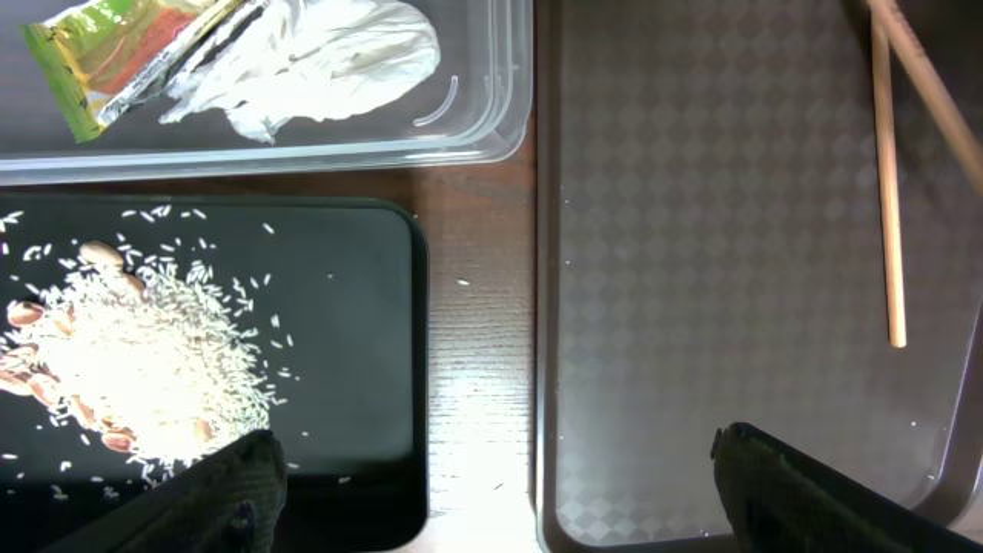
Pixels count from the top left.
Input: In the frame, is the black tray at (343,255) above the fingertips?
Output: Yes.
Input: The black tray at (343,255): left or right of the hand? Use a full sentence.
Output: Relative to the gripper, the black tray at (343,255) is on the left.
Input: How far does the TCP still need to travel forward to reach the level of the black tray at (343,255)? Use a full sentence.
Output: Looking down the gripper's axis, the fingertips are behind the black tray at (343,255) by 16.8 centimeters.
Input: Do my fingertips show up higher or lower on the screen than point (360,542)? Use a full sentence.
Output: The fingertips are higher in the frame.
